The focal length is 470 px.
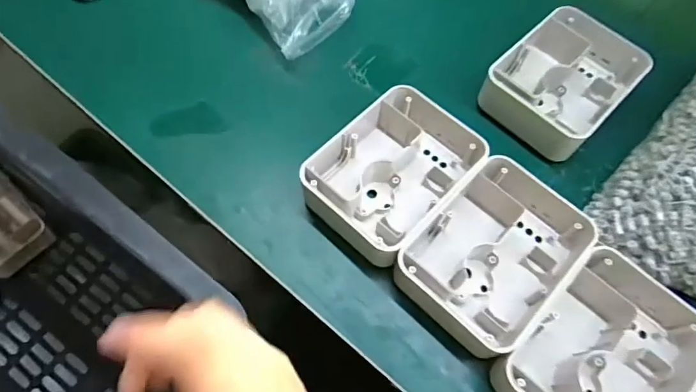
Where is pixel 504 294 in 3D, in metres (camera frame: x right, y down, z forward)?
(0.118, 0.074, 0.357)

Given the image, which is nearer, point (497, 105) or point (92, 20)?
point (497, 105)

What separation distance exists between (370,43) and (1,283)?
59.6 cm

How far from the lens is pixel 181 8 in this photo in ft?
1.57

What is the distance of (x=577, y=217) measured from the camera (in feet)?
1.17

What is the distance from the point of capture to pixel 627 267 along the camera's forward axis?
1.106ft

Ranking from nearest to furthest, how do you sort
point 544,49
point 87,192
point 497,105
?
point 87,192
point 497,105
point 544,49

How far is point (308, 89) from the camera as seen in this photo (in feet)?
1.45

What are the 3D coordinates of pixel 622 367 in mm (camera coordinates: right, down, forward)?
(196, 122, 339)

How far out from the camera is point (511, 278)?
36.2 cm

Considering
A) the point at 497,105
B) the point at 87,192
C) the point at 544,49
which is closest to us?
the point at 87,192

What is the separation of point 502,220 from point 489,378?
0.12m

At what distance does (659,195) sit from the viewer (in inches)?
13.83

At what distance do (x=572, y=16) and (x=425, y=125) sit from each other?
0.584 ft

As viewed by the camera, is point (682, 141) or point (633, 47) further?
point (633, 47)

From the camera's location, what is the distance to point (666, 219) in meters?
0.34

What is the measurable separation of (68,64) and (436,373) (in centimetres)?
42.2

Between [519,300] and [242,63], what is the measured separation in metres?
0.32

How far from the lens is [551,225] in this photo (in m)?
0.38

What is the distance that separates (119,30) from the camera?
1.526ft

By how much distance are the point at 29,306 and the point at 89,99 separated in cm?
39.7

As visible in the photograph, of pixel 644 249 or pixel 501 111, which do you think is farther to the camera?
pixel 501 111

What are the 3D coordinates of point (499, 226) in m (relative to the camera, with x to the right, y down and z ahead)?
(0.120, 0.025, 0.377)
